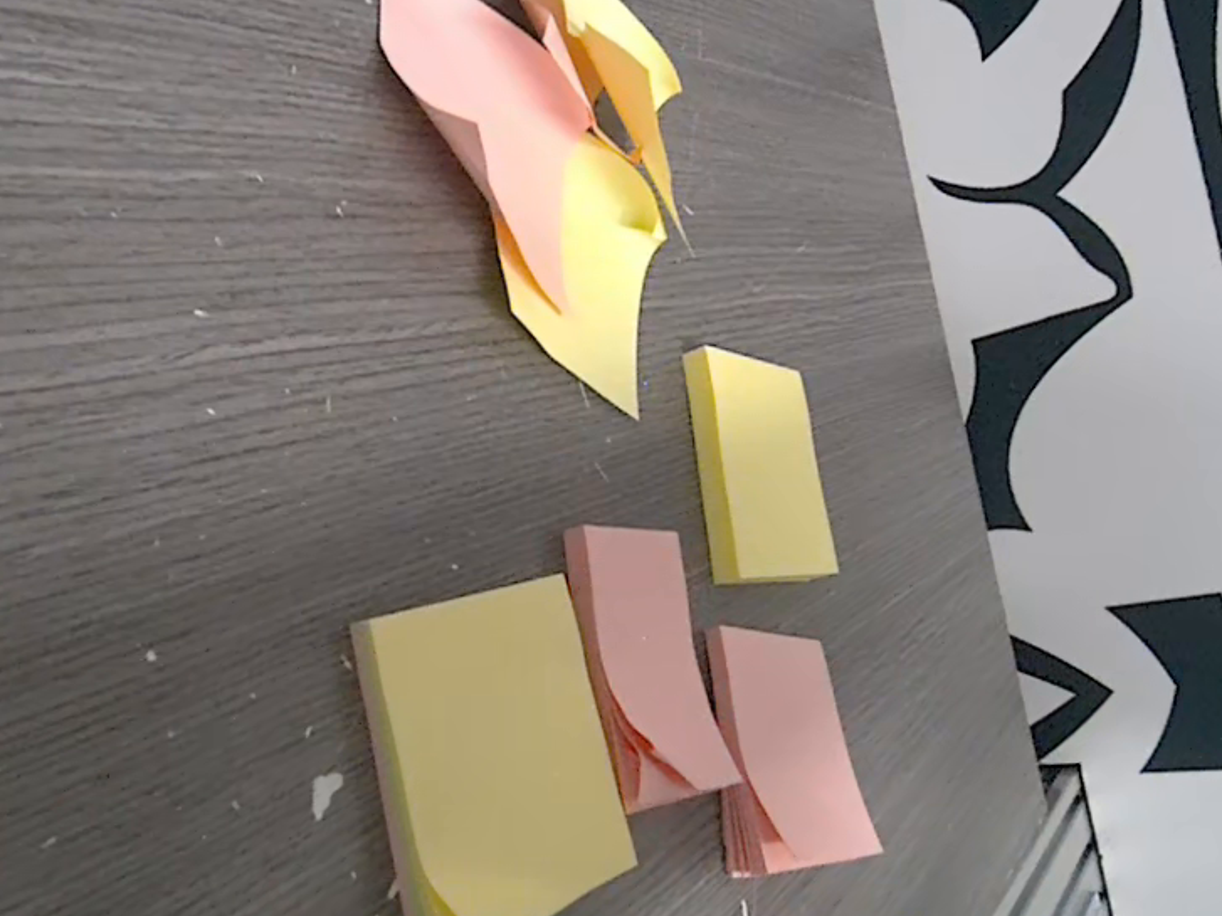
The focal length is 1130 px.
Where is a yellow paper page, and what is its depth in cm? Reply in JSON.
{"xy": [752, 429], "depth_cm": 40.7}
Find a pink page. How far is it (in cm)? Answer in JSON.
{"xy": [797, 814], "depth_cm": 37.4}
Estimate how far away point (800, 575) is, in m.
0.42
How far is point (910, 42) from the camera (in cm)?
69.1
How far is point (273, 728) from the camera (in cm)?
23.2
